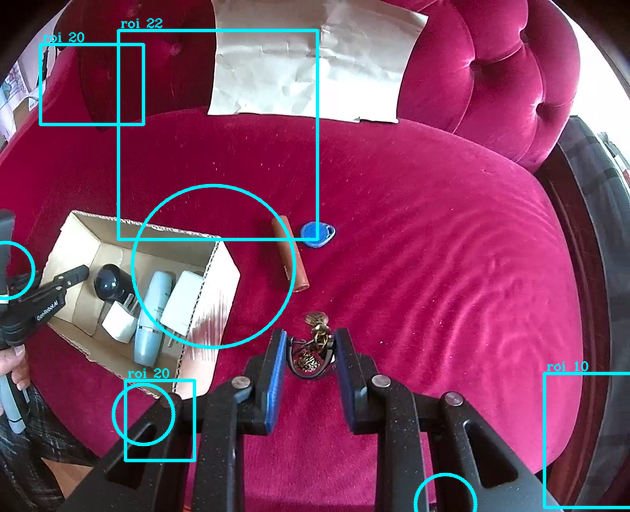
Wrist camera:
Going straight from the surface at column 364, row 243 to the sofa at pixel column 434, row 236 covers 0.08m.
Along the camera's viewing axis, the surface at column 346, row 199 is 0.25m out.
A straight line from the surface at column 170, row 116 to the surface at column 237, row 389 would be 0.47m long.
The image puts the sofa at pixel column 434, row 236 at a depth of 0.24m.
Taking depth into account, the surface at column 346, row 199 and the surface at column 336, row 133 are 0.12m apart.
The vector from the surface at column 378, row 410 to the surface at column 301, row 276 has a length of 0.15m.
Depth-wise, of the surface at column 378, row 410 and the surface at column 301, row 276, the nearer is the surface at column 378, row 410.
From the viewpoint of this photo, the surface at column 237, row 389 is 0.07m away.
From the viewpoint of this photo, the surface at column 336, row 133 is 0.30m away.
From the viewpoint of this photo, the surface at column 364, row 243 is 0.24m away.
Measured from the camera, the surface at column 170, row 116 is 0.32m away.
